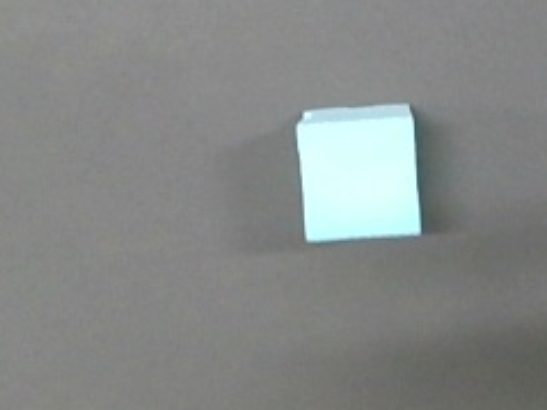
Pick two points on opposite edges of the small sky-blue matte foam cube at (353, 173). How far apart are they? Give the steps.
Actual span ≈ 5.5 cm
Endpoints: (304, 177), (416, 168)
Span in pixels = √((416 - 304)² + (177 - 168)²) = 112 px
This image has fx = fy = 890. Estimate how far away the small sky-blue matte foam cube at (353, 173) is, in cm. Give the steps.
Depth = focal length × actual span / span in pixels = 890 × 5.5 / 112 = 43.7 cm
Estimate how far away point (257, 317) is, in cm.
51.9
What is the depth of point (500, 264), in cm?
51.0
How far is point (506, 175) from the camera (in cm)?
49.9
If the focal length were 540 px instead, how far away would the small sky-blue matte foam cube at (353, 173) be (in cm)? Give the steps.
Depth = focal length × actual span / span in pixels = 540 × 5.5 / 112 = 26.5 cm
